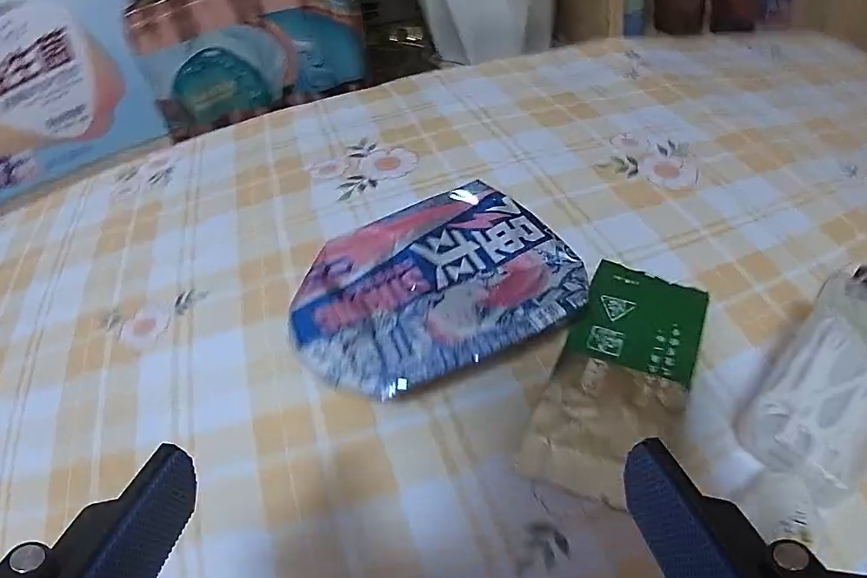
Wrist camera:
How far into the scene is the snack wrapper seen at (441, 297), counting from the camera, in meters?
Estimated at 0.210 m.
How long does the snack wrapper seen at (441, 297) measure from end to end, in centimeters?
Maybe 11.9 cm.
